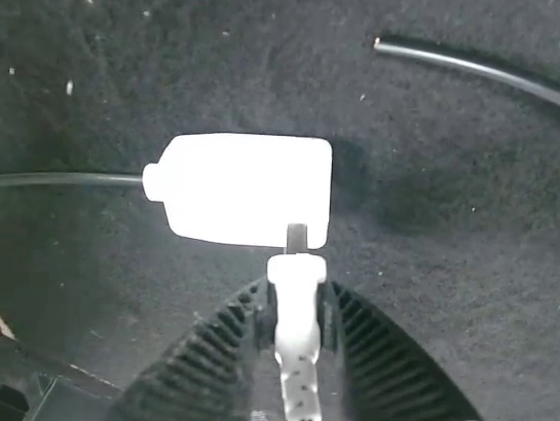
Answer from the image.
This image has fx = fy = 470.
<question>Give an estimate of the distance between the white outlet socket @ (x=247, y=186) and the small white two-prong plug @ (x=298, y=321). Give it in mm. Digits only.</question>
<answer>39</answer>
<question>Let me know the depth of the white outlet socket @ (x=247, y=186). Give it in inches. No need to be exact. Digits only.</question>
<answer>5</answer>
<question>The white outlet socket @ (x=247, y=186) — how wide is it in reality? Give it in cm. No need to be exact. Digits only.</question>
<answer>3</answer>
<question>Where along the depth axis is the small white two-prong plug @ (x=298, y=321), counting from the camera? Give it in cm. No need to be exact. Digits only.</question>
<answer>12</answer>
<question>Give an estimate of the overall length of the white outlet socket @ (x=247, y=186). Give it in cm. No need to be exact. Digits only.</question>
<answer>5</answer>
